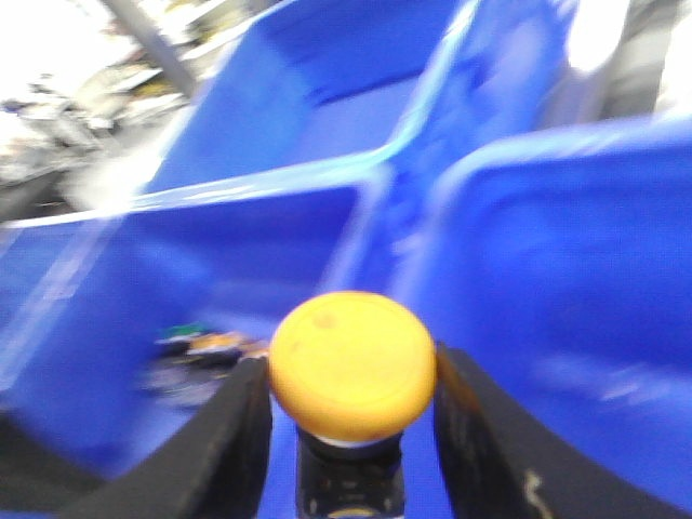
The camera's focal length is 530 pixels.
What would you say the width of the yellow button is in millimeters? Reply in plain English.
My estimate is 33 millimetres.
